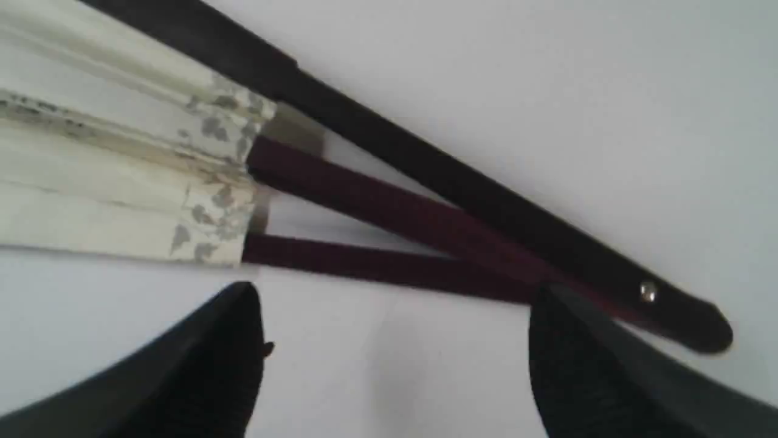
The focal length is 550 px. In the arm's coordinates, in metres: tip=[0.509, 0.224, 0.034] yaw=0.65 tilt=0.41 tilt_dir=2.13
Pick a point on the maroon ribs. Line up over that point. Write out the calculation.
Maroon ribs: at (389, 213)
Spot straight below the gripper: (387, 292)
Gap right in the picture ≈ 0.000 m
Gap up in the picture ≈ 0.024 m
Picture right, in the arm's axes = (cos(yaw), sin(yaw)) = (cos(0.65), sin(0.65)) = (0.796, 0.605)
Picture up, in the arm's axes = (-sin(yaw), cos(yaw)) = (-0.605, 0.796)
Move = gap right · picture right + gap up · picture up = 0.000 · (0.796, 0.605) + 0.024 · (-0.605, 0.796) = (-0.015, 0.019) m
New position = tip + move = (0.509, 0.224) + (-0.015, 0.019) = (0.494, 0.243) m
Distance to move = √((-0.015)² + 0.019²) = 0.024 m
Lined up already (within 0.02 m)? 0.024 ≥ 0.02, so no
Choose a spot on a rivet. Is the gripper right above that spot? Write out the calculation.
Rivet: at (648, 291)
Spot straight below the gripper: (387, 292)
Gap right in the picture ≈ 0.069 m
Gap up in the picture ≈ 0.004 m
Picture right, in the arm's axes = (cos(yaw), sin(yaw)) = (cos(0.65), sin(0.65)) = (0.796, 0.605)
Picture up, in the arm's axes = (-sin(yaw), cos(yaw)) = (-0.605, 0.796)
Move = gap right · picture right + gap up · picture up = 0.069 · (0.796, 0.605) + 0.004 · (-0.605, 0.796) = (0.053, 0.045) m
New position = tip + move = (0.509, 0.224) + (0.053, 0.045) = (0.562, 0.269) m
Distance to move = √(0.053² + 0.045²) = 0.070 m
Lined up (within 0.02 m)? 0.070 ≥ 0.02, so no
